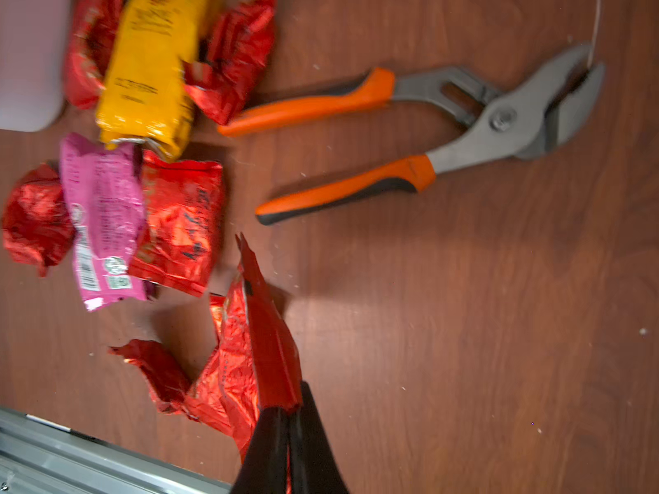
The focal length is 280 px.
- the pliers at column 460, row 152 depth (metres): 0.161
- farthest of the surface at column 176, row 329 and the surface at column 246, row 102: surface at column 176, row 329
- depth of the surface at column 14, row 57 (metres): 0.156
